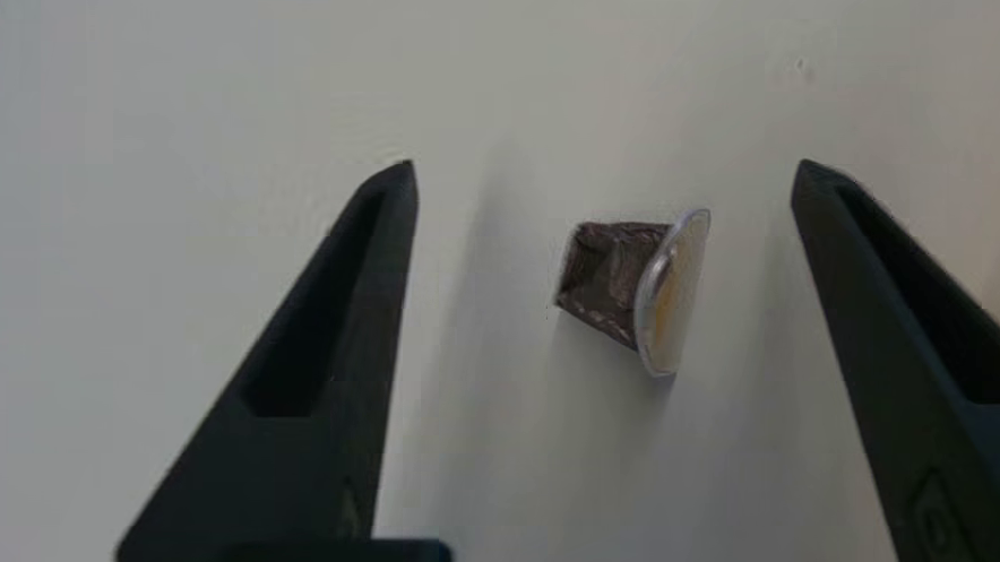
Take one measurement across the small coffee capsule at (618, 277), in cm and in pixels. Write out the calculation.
True span: about 3.0 cm
Edge pixels: (562, 265), (693, 295)
Apparent span = sqrt((693 - 562)^2 + (295 - 265)^2) = 134 px
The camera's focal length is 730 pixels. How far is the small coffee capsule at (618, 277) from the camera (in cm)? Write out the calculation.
Depth = focal length * true span / apparent span = 730 * 3.0 / 134 = 16.3 cm
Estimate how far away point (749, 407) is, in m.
0.17
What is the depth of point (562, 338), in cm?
17.6
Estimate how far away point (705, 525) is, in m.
0.17
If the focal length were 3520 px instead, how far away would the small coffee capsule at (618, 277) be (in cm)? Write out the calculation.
Depth = focal length * true span / apparent span = 3520 * 3.0 / 134 = 78.8 cm
